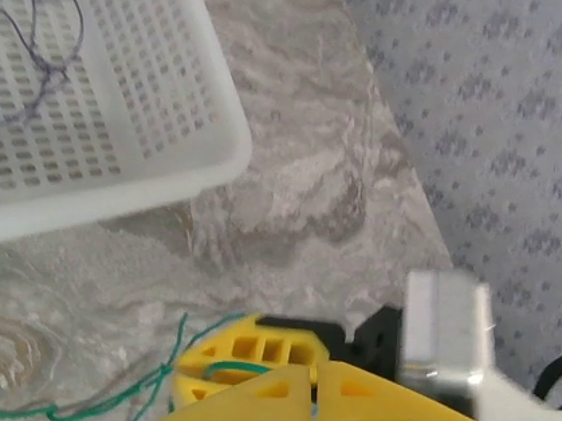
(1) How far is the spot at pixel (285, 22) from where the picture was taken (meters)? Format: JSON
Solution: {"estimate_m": 0.63}
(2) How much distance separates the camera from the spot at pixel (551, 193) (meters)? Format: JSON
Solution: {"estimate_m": 0.67}
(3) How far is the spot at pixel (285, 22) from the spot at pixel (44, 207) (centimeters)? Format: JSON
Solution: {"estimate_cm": 45}
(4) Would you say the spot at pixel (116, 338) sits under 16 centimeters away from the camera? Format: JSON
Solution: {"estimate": false}
